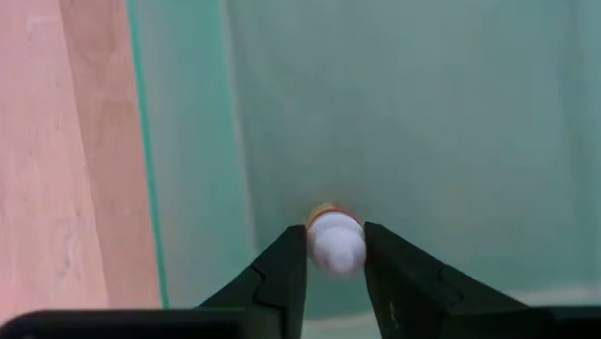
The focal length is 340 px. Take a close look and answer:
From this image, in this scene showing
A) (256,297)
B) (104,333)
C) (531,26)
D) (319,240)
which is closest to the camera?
(104,333)

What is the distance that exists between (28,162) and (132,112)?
0.05 metres

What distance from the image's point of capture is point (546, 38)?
134mm

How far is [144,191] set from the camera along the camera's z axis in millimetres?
145

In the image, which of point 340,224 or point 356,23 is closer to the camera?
point 340,224

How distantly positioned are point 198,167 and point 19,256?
0.287ft

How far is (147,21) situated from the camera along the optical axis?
5.51 inches

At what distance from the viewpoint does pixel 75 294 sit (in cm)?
14.5

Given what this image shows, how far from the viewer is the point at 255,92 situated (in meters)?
0.14

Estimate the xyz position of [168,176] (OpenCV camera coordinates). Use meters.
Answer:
(-0.055, 0.003, 0.143)

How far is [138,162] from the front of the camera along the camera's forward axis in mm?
144

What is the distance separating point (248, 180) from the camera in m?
0.14

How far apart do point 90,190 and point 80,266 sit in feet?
0.11

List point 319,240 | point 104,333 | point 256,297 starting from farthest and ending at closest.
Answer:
point 319,240 → point 256,297 → point 104,333

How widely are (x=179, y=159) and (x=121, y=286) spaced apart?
6.1 centimetres

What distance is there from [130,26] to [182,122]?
45mm

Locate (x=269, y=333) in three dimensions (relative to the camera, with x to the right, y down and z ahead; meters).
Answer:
(-0.005, 0.024, 0.049)

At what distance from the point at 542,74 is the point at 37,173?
215 mm

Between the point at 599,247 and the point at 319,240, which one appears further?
the point at 599,247

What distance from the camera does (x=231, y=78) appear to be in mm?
139

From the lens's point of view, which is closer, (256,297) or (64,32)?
(256,297)

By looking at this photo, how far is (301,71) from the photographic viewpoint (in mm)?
137

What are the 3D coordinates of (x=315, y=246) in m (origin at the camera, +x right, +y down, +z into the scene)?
(0.005, 0.024, 0.107)
